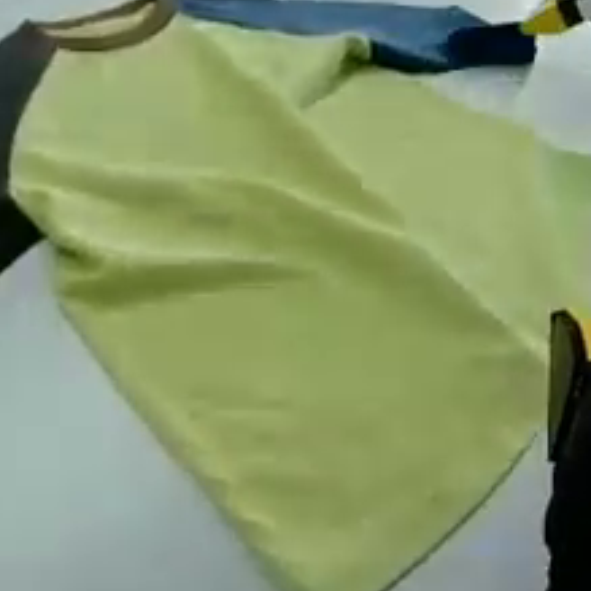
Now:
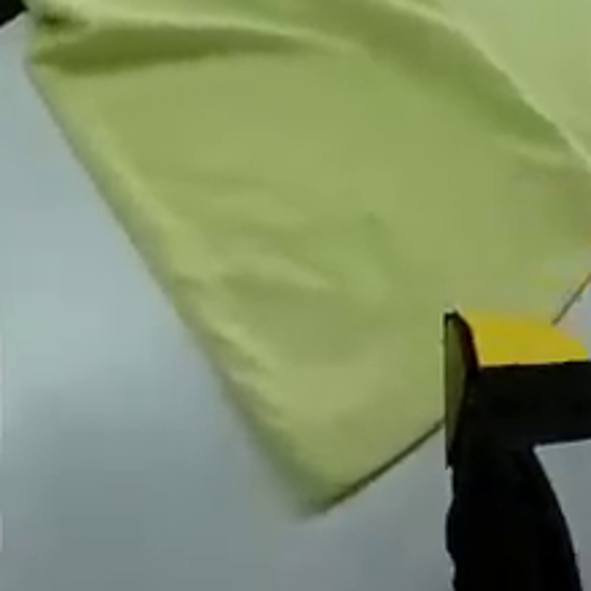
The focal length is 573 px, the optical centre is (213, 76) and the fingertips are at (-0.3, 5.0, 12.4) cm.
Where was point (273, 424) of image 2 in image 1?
[290, 576]
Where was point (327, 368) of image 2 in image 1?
[329, 532]
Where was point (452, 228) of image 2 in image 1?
[420, 418]
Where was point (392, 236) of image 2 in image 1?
[375, 431]
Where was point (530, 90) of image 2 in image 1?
[482, 291]
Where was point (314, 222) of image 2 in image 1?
[313, 427]
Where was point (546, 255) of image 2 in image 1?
[500, 426]
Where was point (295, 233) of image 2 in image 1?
[299, 436]
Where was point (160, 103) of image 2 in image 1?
[177, 334]
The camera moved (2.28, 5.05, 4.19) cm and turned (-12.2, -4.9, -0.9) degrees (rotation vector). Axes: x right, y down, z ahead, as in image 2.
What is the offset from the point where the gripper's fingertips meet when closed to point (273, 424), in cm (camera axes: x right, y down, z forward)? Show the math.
In image 1: (290, 576)
Lens distortion: too large to triangulate
Depth ≈ 13.0 cm
Right of the camera ≈ 1.6 cm
Down from the camera ≈ 9.1 cm
From the fingertips = (right, down, depth) - fingertips = (1.6, 9.1, 13.0) - (-0.3, 5.0, 12.4) = (1.9, 4.1, 0.6) cm
Between the fingers? no
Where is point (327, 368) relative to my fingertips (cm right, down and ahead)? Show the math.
In image 1: (329, 532)
Lens distortion: too large to triangulate
Depth ≈ 14.2 cm
Right of the camera ≈ 3.2 cm
Down from the camera ≈ 8.1 cm
From the fingertips = (right, down, depth) - fingertips = (3.2, 8.1, 14.2) - (-0.3, 5.0, 12.4) = (3.5, 3.1, 1.8) cm
Between the fingers? no
